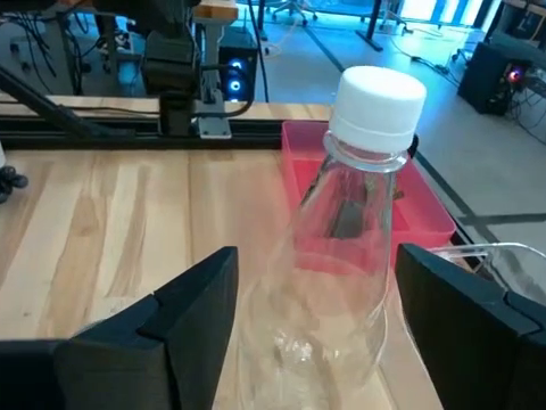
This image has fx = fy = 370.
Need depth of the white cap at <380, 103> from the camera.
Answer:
4.4 in, roughly.
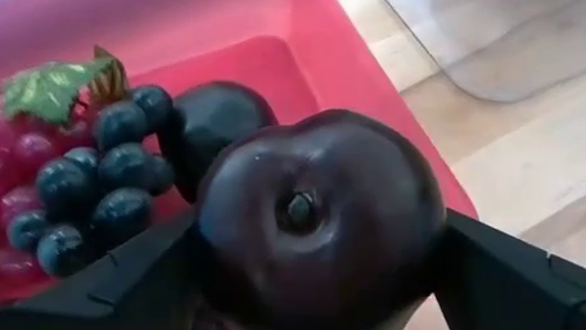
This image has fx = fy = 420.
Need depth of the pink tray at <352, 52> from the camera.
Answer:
6.8 in, roughly.
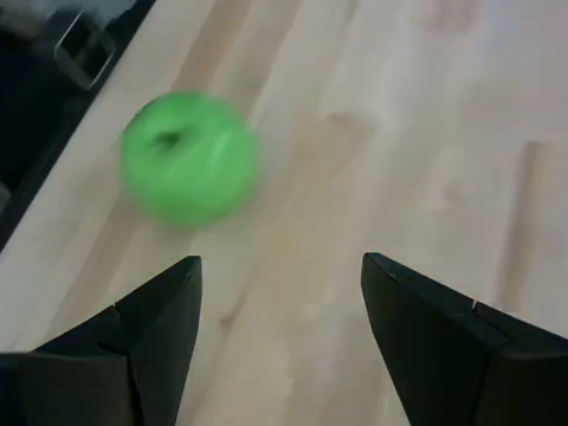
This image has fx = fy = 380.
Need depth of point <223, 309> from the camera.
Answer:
9.1 in, roughly.
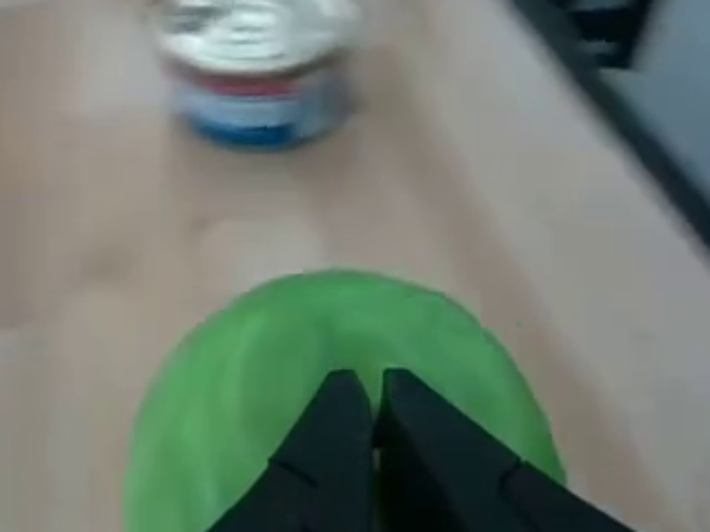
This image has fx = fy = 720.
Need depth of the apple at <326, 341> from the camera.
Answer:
4.8 in, roughly.
